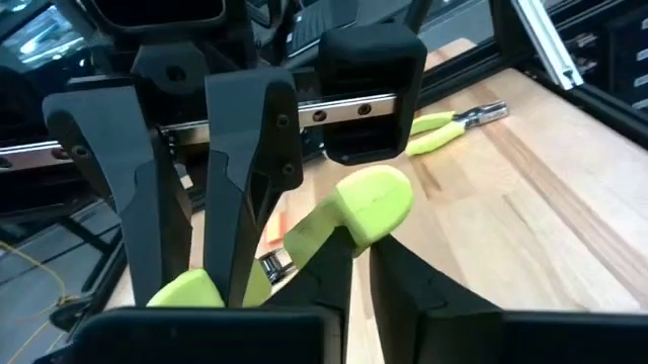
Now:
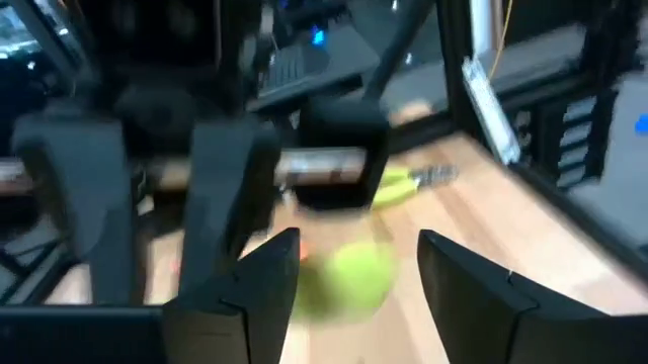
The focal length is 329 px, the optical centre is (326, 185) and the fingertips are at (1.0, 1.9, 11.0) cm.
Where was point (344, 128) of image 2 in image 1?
[366, 57]
